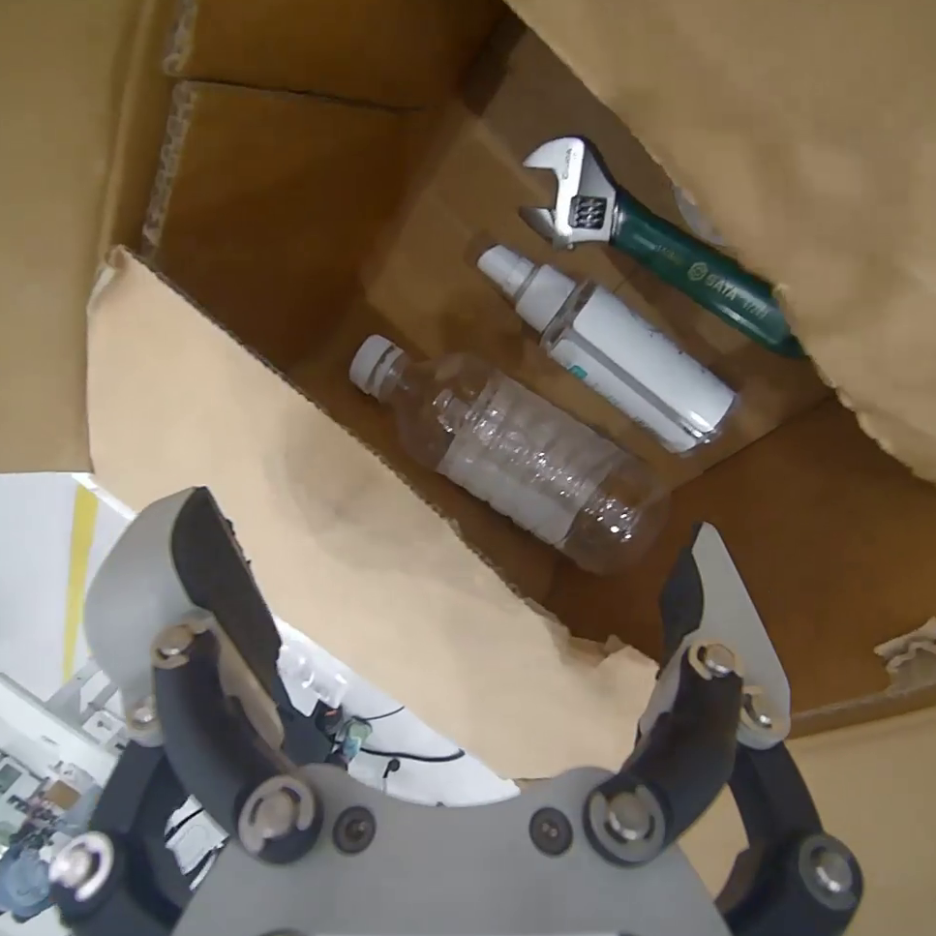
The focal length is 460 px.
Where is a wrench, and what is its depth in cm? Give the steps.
Location: (592, 206)
Opposite edges: (526, 157), (768, 349)
Size in pixels = √((768 - 526)² + (349 - 157)²) = 309 px
Real size ≈ 14.3 cm
Depth = focal length × real size / size in pixels = 460 × 14.3 / 309 = 21.3 cm
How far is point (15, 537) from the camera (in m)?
2.240
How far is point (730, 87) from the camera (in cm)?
9.5
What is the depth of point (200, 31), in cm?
8.7
